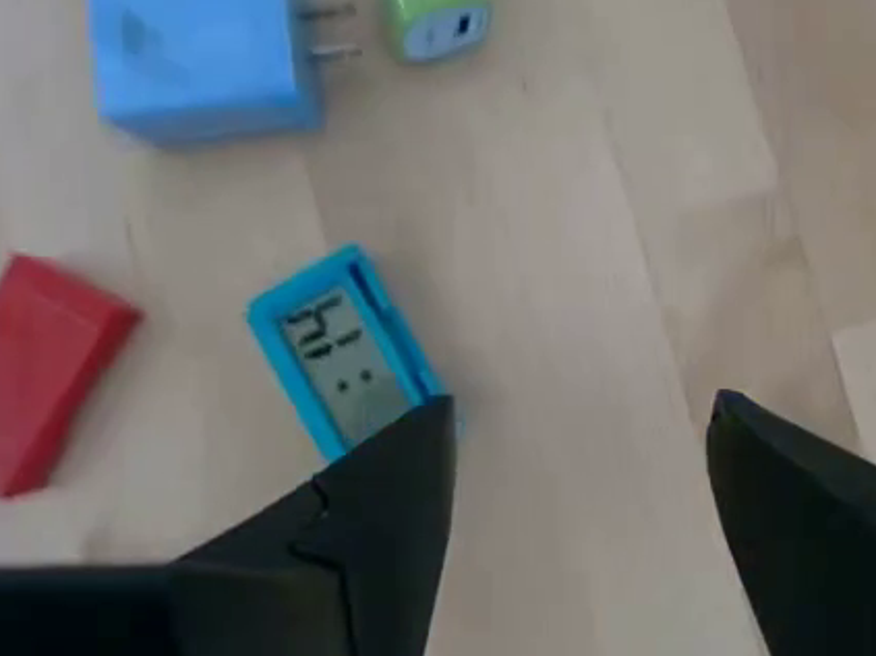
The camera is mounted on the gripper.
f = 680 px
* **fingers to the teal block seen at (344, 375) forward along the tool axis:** 78mm
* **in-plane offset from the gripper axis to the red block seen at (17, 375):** 153mm left and 27mm down
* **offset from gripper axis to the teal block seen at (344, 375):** 62mm left and 29mm down
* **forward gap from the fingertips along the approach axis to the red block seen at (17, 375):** 73mm
